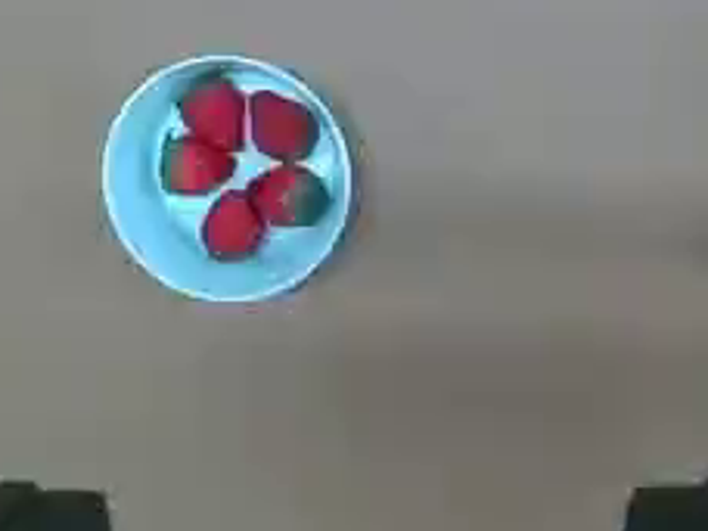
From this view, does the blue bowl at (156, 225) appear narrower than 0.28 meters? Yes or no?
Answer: yes
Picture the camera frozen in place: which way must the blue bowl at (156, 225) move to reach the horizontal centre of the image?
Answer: right
